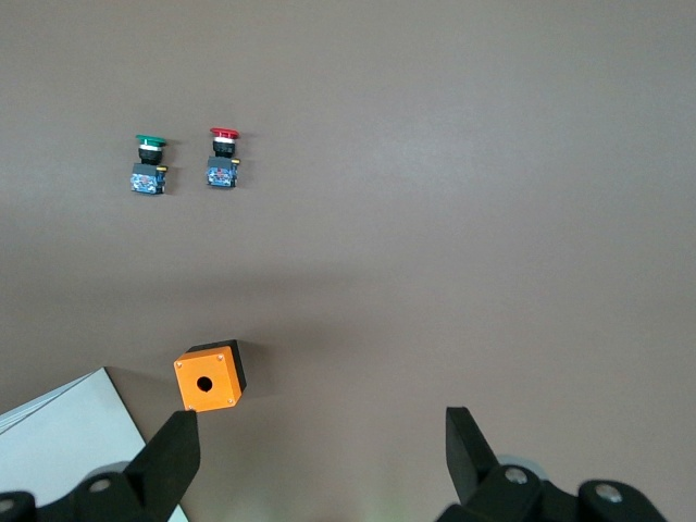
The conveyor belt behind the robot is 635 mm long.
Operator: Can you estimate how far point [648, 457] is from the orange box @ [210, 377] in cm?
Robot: 68.0 cm
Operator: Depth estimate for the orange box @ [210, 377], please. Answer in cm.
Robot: 58.0 cm
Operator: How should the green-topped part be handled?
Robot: Grip it gently by its sides and avoid pressing on the green top.
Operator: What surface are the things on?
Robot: They are on a plain, smooth grey-beige surface.
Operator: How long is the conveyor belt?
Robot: 635 mm
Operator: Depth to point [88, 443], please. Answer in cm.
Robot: 55.1 cm
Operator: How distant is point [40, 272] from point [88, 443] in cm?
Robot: 26.5 cm
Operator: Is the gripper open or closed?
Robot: The gripper is open, with its two black fingers well apart.
